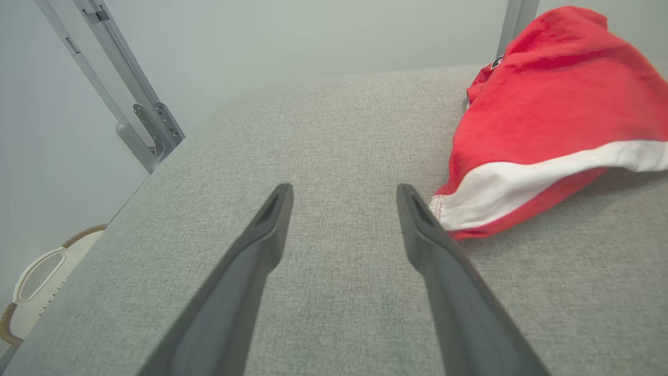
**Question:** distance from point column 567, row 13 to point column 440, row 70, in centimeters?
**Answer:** 19.2 cm.

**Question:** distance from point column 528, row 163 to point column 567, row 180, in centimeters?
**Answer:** 2.6 cm.

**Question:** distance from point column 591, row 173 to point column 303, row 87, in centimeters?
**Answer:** 34.9 cm.

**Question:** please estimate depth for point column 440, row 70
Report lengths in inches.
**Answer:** 14.6 in.

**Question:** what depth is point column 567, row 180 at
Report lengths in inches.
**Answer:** 5.4 in.

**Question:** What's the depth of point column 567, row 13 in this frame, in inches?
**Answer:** 7.3 in.

